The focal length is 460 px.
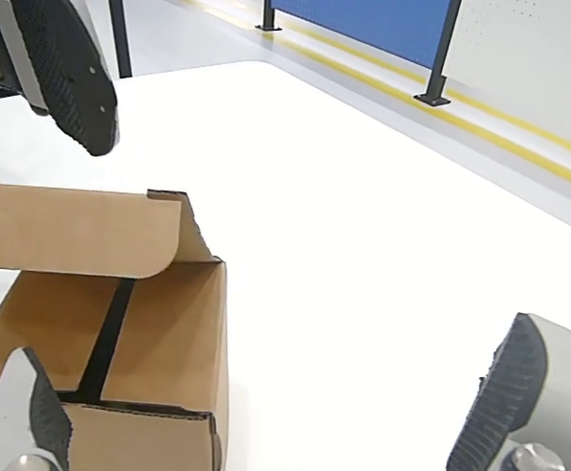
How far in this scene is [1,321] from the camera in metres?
0.163

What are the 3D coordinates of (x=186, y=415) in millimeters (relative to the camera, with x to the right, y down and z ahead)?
(-32, 58, 140)

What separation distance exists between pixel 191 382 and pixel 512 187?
1.887 metres

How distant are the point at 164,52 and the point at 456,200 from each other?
8.729 feet

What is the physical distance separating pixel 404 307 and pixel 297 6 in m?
3.062

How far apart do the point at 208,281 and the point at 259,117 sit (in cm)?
38.1

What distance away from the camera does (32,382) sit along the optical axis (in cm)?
9.4

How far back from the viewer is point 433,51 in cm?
240.6

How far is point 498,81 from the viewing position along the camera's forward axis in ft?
7.290

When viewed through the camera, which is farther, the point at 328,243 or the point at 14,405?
the point at 328,243

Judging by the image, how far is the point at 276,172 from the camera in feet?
1.426

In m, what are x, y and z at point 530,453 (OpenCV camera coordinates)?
(0.041, 0.038, 0.075)

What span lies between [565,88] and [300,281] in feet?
6.959

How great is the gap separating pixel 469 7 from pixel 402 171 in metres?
2.094

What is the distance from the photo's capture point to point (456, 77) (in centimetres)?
236.6

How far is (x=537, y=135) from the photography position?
7.236 feet

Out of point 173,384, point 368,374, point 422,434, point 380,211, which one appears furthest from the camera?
point 380,211

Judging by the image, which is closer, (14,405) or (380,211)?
(14,405)

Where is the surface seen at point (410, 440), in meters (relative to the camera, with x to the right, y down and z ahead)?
(0.060, 0.103, 0.218)

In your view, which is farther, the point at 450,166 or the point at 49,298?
the point at 450,166

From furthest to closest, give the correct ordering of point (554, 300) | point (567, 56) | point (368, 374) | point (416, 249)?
1. point (567, 56)
2. point (416, 249)
3. point (554, 300)
4. point (368, 374)

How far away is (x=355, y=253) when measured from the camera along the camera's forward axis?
1.120 ft

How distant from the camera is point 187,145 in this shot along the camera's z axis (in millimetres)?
469
